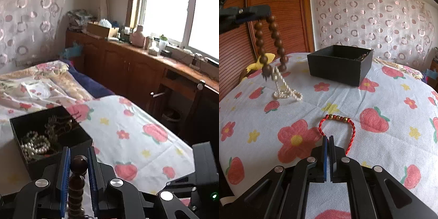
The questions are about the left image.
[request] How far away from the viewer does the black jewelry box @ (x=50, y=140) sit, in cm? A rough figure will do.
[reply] About 33 cm.
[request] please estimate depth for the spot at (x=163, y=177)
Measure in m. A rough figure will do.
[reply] About 0.32 m.
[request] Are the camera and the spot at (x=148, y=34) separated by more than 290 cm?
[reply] No.
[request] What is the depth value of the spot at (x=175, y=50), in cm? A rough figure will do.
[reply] About 155 cm.
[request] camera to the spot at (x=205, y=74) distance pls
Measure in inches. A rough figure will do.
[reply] About 53 in.
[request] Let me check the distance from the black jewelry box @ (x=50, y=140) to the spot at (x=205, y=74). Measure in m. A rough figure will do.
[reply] About 1.53 m.
